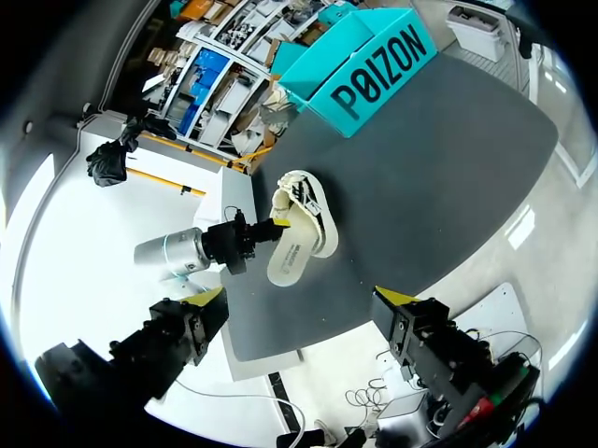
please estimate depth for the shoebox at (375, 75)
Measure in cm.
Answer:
~33 centimetres.
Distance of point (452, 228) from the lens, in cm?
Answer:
~25 centimetres.
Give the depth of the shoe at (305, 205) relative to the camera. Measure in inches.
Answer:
~16 inches.
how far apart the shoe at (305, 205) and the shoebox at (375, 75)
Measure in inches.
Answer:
~14 inches.
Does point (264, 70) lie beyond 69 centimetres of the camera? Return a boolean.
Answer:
True
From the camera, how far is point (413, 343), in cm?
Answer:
~6 centimetres.
